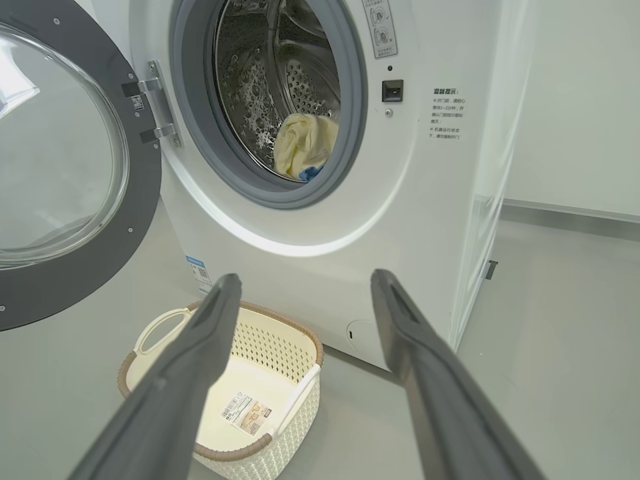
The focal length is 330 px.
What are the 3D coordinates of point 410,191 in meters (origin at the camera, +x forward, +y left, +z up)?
(0.360, -0.097, 0.052)

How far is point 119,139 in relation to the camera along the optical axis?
47.5 centimetres

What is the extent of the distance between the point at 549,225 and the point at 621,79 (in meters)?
0.385

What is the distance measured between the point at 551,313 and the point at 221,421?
2.124 feet

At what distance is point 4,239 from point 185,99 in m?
0.312

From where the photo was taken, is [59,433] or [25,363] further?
[25,363]

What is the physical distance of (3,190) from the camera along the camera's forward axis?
0.385 meters

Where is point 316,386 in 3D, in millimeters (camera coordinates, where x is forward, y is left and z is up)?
(433, 6, -193)

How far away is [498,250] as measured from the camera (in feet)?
2.776

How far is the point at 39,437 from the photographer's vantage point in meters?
0.523

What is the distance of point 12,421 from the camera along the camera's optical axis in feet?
1.816

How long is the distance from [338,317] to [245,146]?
1.116ft

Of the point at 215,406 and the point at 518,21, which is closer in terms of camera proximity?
the point at 518,21

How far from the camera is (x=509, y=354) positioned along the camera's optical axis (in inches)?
23.22

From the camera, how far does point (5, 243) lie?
0.402 metres

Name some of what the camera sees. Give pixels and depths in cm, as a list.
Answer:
- washing machine (415, 199): 36.1 cm
- white wall (615, 100): 71.4 cm

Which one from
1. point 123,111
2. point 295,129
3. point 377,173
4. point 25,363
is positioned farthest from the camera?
point 25,363

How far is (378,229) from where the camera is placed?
1.337 feet
